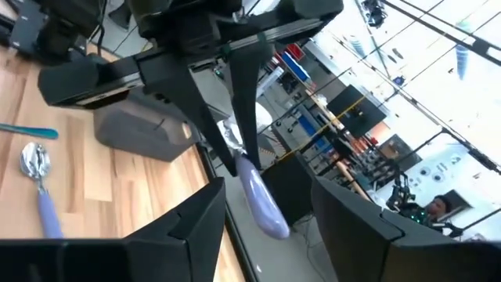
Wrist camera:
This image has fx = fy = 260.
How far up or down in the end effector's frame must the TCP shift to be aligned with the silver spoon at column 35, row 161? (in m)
0.089 metres down.
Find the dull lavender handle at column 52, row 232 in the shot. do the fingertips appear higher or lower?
Higher.
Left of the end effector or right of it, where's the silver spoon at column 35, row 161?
Left.
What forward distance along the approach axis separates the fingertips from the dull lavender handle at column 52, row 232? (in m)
0.156 metres.
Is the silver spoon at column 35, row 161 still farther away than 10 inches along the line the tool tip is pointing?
No.
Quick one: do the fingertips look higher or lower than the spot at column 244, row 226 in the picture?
Higher.
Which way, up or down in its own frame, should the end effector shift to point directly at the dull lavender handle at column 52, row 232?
Down.
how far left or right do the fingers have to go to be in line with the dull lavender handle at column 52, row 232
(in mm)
252 millimetres left.
